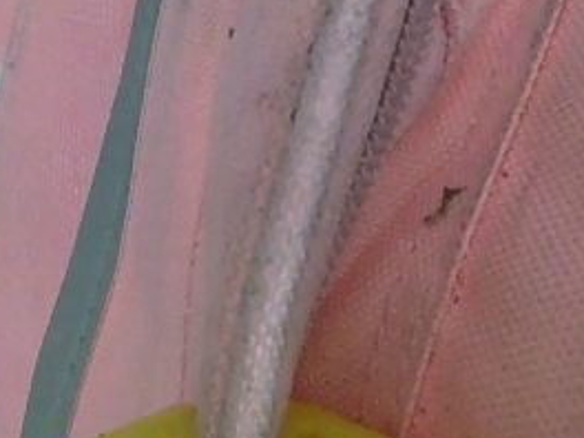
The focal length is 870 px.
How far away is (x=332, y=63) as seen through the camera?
0.077 meters

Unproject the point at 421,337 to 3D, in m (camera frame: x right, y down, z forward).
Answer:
(0.013, 0.012, 0.093)

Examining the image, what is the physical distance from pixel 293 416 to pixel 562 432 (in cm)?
2.5

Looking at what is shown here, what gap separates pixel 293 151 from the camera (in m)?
0.077

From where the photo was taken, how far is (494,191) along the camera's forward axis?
0.091 meters

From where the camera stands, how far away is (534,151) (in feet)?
0.295

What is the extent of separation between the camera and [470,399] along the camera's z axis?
0.089m

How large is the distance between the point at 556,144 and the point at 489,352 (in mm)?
22

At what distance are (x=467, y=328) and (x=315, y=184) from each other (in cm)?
2.5

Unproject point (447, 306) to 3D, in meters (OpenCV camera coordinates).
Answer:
(0.016, 0.009, 0.092)

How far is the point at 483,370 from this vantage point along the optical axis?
8.9 centimetres

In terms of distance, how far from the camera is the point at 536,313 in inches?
3.42

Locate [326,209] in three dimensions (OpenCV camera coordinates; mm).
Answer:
(3, -1, 77)

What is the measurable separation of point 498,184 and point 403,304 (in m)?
0.016

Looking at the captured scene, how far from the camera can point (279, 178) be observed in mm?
77

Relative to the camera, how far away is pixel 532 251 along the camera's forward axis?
0.290 ft
